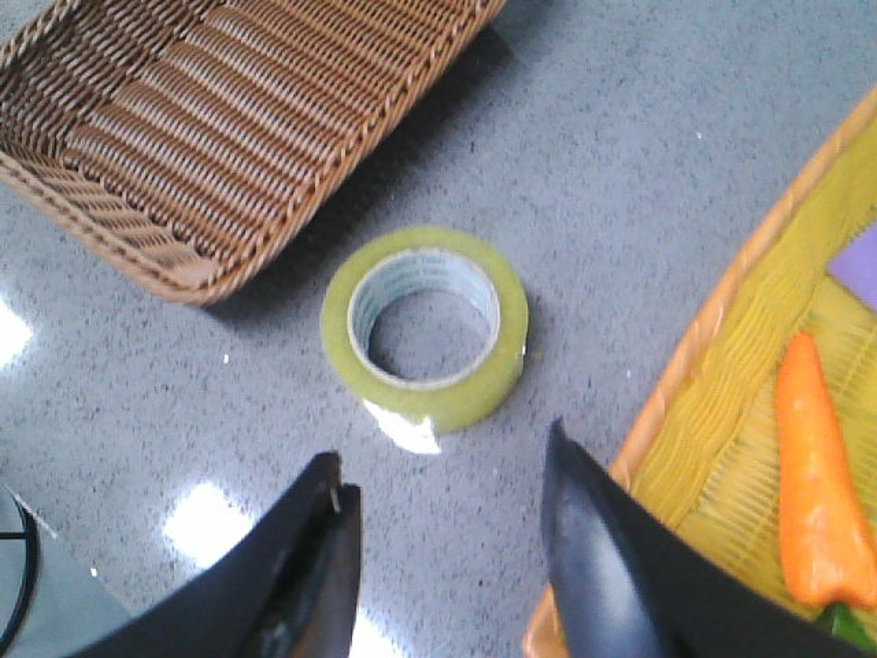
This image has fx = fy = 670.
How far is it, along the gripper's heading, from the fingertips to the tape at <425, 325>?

About 0.282 meters.

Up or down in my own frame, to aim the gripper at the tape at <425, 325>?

Go down.

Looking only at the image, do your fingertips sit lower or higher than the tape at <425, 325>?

The fingertips are lower in the image.

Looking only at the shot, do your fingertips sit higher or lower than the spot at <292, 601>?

In the shot, the fingertips appear higher than the spot at <292, 601>.

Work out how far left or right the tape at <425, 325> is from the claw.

From here, 0.010 meters to the left.

